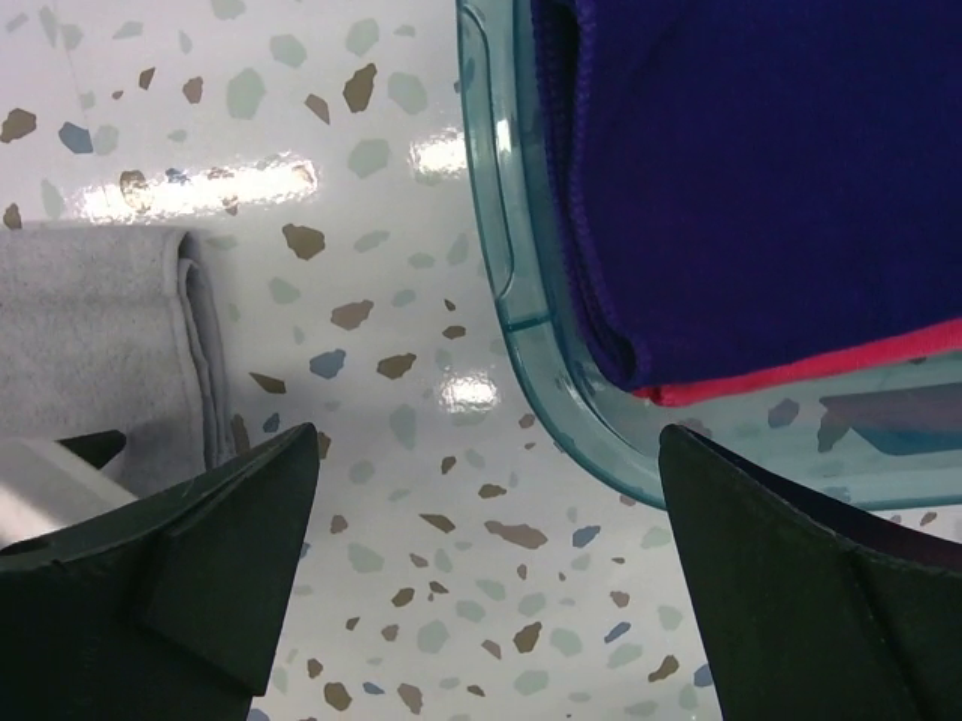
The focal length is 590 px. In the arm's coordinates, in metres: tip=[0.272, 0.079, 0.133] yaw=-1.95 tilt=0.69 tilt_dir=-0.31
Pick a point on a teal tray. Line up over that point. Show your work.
Teal tray: at (504, 271)
Going straight down, the gripper lands at: (506, 358)
Gap right in the image ≈ 0.002 m
Gap up in the image ≈ 0.041 m
Image right, in the arm's axes = (cos(yaw), sin(yaw)) = (cos(-1.95), sin(-1.95)) = (-0.370, -0.929)
Image up, in the arm's axes = (-sin(yaw), cos(yaw)) = (0.929, -0.370)
Move = gap right · image right + gap up · image up = 0.002 · (-0.370, -0.929) + 0.041 · (0.929, -0.370) = (0.037, -0.017) m
New position = tip + move = (0.272, 0.079) + (0.037, -0.017) = (0.309, 0.062) m
Distance to move = √(0.037² + (-0.017)²) = 0.041 m
Already lined up (within 0.02 m)? 0.041 ≥ 0.02, so no
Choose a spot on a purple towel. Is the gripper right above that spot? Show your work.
Purple towel: at (752, 167)
Going straight down, the gripper lands at: (506, 358)
Gap right in the image ≈ 0.093 m
Gap up in the image ≈ 0.079 m
Image right, in the arm's axes = (cos(yaw), sin(yaw)) = (cos(-1.95), sin(-1.95)) = (-0.370, -0.929)
Image up, in the arm's axes = (-sin(yaw), cos(yaw)) = (0.929, -0.370)
Move = gap right · image right + gap up · image up = 0.093 · (-0.370, -0.929) + 0.079 · (0.929, -0.370) = (0.039, -0.116) m
New position = tip + move = (0.272, 0.079) + (0.039, -0.116) = (0.311, -0.037) m
Distance to move = √(0.039² + (-0.116)²) = 0.122 m
Lined up (within 0.02 m)? 0.122 ≥ 0.02, so no
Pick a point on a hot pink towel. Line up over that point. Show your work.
Hot pink towel: at (842, 368)
Going straight down, the gripper lands at: (506, 358)
Gap right in the image ≈ 0.139 m
Gap up in the image ≈ 0.002 m
Image right, in the arm's axes = (cos(yaw), sin(yaw)) = (cos(-1.95), sin(-1.95)) = (-0.370, -0.929)
Image up, in the arm's axes = (-sin(yaw), cos(yaw)) = (0.929, -0.370)
Move = gap right · image right + gap up · image up = 0.139 · (-0.370, -0.929) + 0.002 · (0.929, -0.370) = (-0.050, -0.130) m
New position = tip + move = (0.272, 0.079) + (-0.050, -0.130) = (0.222, -0.051) m
Distance to move = √((-0.050)² + (-0.130)²) = 0.139 m
Already lined up (within 0.02 m)? 0.139 ≥ 0.02, so no
